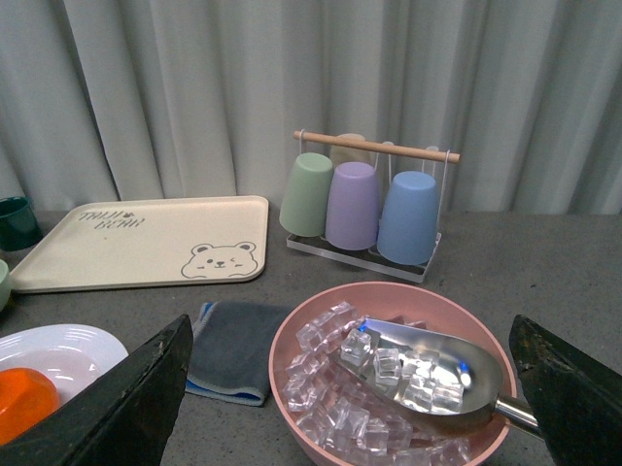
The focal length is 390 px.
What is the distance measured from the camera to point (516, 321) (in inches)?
3.82

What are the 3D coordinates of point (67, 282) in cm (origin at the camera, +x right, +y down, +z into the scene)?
(-36.3, 6.7, 57.0)

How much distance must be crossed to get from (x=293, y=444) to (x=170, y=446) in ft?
0.381

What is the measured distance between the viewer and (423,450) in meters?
0.298

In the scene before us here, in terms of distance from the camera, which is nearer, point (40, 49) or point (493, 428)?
point (493, 428)

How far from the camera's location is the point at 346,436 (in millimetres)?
300

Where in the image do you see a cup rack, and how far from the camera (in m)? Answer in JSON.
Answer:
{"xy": [377, 147], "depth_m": 0.571}

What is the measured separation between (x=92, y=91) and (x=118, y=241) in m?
0.250

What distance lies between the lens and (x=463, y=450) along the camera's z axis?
0.293 meters

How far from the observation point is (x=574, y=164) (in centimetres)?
69.7

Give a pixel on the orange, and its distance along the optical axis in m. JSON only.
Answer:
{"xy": [19, 398], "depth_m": 0.339}

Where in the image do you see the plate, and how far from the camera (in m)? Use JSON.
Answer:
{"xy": [68, 344], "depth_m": 0.436}

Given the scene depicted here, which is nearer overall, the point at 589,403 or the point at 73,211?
the point at 589,403

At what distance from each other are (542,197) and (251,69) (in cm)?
60.3

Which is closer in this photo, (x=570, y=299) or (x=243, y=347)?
(x=243, y=347)

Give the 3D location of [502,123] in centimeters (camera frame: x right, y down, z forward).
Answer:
(34.2, -20.4, 68.8)

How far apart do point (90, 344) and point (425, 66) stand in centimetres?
64.5

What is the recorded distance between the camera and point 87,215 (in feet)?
2.451

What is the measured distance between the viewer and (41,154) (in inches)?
28.15

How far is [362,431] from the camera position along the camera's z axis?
302 millimetres
